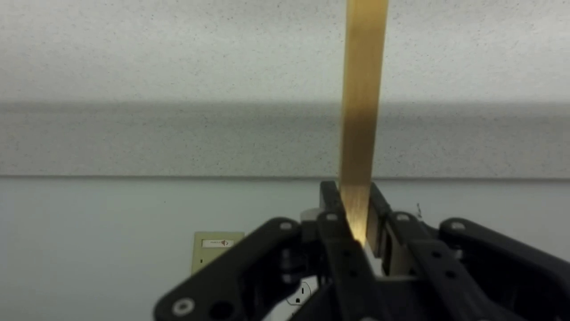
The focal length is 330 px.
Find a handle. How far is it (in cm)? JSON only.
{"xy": [363, 80], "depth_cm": 12.2}
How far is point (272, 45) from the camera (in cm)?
34.8
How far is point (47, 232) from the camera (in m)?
0.490
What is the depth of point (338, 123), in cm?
49.5
